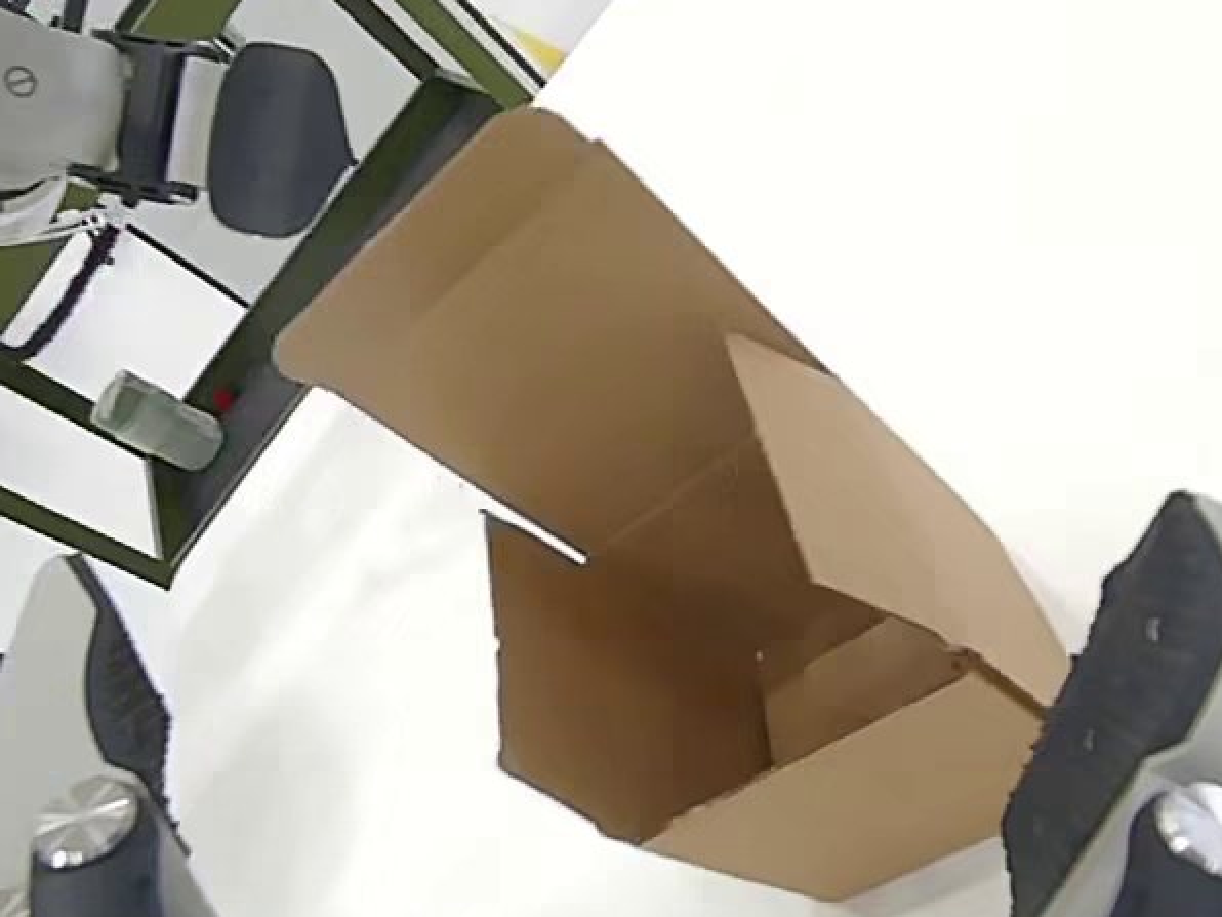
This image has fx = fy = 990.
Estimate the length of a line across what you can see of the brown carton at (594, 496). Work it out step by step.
Actual size ≈ 18.7 cm
Endpoints: (357, 258), (948, 850)
Apparent size = √((948 − 357)² + (850 − 258)²) = 837 px
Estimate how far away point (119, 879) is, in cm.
7.6
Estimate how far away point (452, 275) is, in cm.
19.0
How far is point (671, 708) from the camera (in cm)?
25.1
